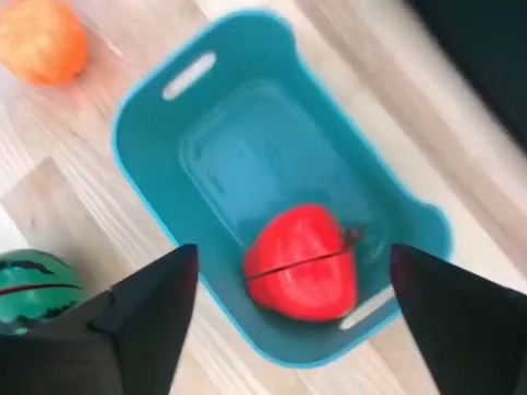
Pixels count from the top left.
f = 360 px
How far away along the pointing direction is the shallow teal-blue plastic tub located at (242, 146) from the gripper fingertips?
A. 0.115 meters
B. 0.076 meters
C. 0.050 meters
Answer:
A
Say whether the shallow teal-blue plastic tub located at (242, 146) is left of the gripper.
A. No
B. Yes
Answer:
B
